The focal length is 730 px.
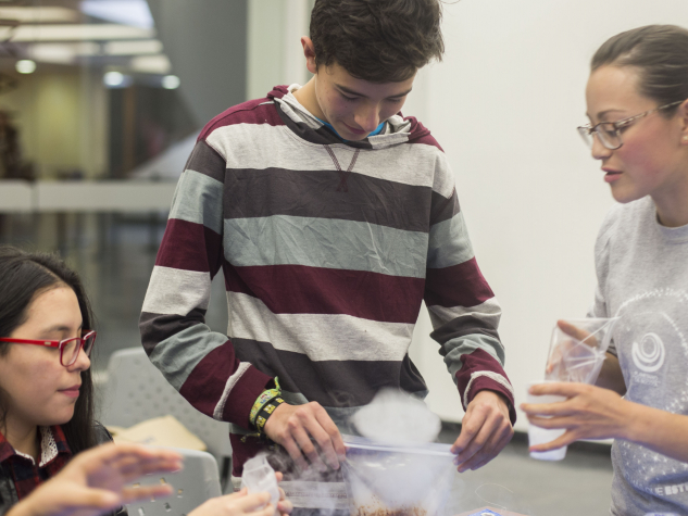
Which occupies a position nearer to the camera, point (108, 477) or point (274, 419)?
point (108, 477)

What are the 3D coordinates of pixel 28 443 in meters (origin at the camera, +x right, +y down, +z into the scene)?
(-0.57, 0.33, 1.31)

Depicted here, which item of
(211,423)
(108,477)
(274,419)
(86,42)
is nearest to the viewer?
(108,477)

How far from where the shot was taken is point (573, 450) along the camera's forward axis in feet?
13.1

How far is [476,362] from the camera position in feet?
4.43

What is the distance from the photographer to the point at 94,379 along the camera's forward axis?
61.3 inches

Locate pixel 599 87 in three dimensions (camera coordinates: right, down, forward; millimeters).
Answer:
(425, -284, 1213)

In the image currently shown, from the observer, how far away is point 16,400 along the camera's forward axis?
1265 millimetres

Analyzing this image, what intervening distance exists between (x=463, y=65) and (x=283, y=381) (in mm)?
2976

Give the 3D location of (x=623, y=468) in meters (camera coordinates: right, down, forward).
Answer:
(0.49, 0.37, 1.27)

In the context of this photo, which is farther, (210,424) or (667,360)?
(210,424)

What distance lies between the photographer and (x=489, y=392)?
50.8 inches

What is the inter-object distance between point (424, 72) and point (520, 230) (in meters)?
0.99

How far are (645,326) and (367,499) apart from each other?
0.55m

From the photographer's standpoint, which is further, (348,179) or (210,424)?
(210,424)

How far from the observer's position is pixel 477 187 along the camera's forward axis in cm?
393

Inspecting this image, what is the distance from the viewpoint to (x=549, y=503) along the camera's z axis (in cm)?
325

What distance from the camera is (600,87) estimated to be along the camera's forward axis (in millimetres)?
1211

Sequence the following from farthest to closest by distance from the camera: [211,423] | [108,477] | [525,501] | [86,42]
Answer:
[86,42], [525,501], [211,423], [108,477]

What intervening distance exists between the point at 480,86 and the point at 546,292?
1.14m

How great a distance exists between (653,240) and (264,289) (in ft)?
2.25

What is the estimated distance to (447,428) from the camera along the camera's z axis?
60.2 inches

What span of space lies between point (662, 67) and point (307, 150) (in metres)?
0.62
